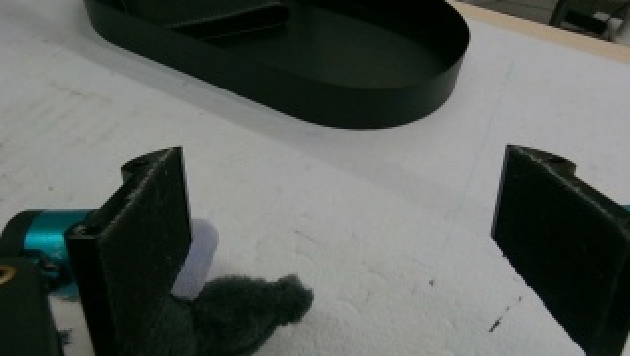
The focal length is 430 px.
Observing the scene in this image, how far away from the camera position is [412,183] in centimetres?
22.9

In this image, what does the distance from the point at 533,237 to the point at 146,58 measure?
277 mm

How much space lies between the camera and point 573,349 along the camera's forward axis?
170 millimetres

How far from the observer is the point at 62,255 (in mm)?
78

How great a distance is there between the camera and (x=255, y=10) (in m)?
0.32

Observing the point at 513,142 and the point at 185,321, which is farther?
the point at 513,142

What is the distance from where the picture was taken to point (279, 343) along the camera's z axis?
164 mm

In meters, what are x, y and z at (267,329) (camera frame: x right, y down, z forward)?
(-0.015, 0.047, 0.134)

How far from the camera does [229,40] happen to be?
318 mm

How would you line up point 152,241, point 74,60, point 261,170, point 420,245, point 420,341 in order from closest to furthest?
point 152,241, point 420,341, point 420,245, point 261,170, point 74,60

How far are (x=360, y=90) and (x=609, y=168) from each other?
0.487 feet

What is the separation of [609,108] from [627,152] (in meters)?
0.04

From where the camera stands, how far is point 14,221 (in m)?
0.08

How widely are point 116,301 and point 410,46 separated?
29.9 centimetres

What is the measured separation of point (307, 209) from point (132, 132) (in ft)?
0.37

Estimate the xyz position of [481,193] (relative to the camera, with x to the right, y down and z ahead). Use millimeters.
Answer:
(87, 8, 227)

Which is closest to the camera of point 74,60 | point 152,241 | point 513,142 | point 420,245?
point 152,241

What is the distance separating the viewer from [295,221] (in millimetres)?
207

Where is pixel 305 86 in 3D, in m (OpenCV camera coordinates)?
(-0.006, -0.051, 0.244)

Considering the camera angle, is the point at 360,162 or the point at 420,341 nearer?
the point at 420,341

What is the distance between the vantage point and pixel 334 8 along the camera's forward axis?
1.178 ft

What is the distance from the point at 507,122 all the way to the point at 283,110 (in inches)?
5.48

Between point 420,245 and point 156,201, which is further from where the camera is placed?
point 420,245
